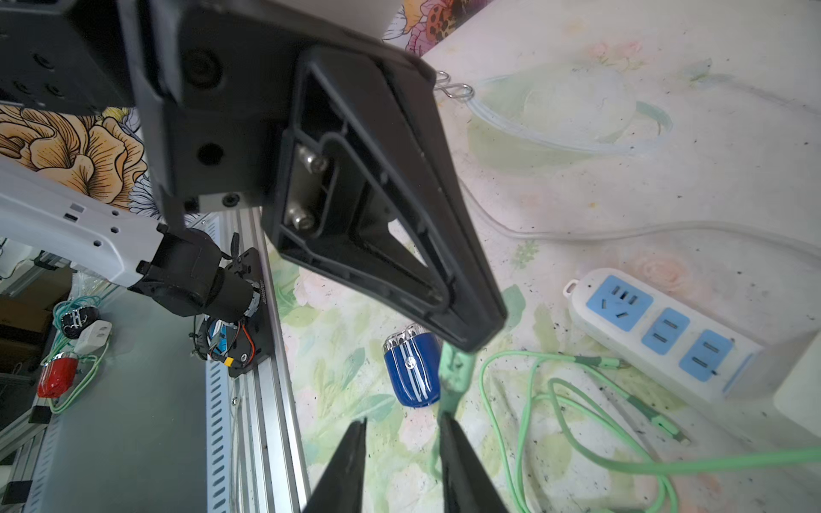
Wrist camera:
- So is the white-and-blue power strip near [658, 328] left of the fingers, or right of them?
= right
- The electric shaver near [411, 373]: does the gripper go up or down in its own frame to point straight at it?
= down
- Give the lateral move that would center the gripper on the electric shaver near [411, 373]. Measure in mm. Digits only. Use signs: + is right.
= 6
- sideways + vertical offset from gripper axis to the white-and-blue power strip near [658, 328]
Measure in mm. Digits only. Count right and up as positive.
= (189, -45)
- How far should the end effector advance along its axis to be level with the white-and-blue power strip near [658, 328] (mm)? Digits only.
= 112
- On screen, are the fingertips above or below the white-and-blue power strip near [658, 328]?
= below
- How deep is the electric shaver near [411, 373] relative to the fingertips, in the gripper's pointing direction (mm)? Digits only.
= 136
